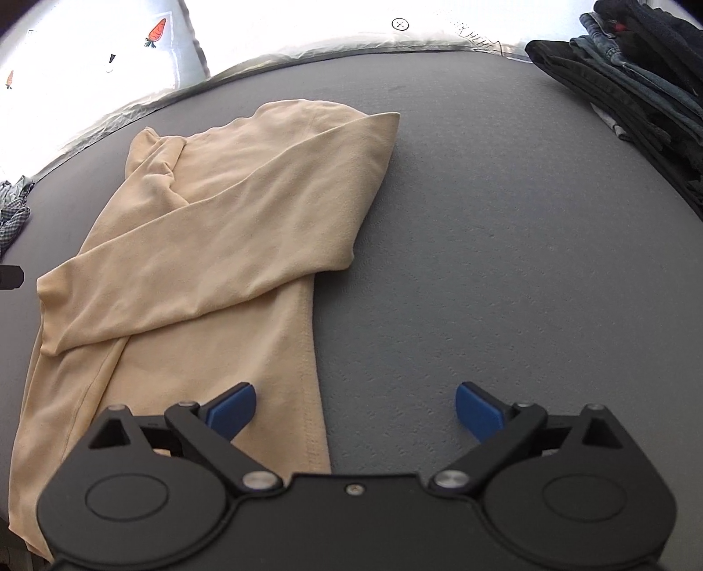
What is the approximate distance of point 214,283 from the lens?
19.6 centimetres

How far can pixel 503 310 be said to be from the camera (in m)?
0.172

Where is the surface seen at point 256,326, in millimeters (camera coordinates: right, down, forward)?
(-58, 11, 180)

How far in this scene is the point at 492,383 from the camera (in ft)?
0.497

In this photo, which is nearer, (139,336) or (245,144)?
(139,336)

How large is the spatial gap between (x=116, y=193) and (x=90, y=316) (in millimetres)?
141

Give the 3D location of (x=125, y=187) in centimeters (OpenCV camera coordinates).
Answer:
(-23.4, -11.9, 24.9)

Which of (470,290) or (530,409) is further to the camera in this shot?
(470,290)

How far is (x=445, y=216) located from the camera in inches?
8.38

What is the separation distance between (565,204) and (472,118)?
0.144 metres

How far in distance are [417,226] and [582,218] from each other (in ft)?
0.431

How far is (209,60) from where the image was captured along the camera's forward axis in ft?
1.383

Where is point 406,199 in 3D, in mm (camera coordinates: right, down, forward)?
(33, -77, 225)

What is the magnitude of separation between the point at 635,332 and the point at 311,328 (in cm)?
19.9

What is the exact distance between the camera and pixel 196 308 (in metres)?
0.188

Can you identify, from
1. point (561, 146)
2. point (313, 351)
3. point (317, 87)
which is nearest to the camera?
point (313, 351)

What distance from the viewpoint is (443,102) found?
0.307 metres

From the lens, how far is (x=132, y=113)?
1.561 feet

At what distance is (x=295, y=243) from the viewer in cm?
19.1

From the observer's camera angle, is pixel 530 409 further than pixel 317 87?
No

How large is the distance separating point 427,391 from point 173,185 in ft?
0.981

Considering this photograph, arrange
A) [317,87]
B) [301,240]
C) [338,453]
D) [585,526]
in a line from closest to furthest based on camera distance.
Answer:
[585,526]
[338,453]
[301,240]
[317,87]

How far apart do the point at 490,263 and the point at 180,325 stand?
0.199 m
